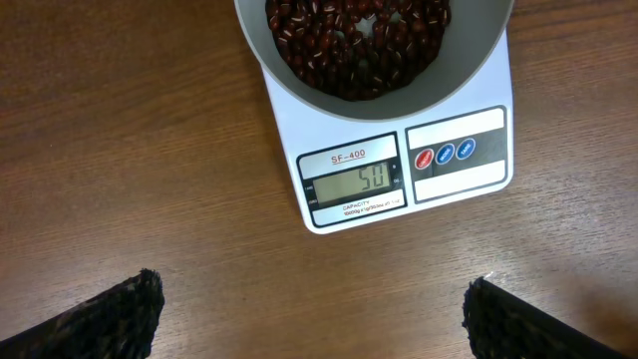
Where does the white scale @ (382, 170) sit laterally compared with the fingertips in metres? 0.043 m to the right
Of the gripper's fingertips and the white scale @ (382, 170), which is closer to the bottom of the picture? the gripper's fingertips
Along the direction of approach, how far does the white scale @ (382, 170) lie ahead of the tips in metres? 0.130 m
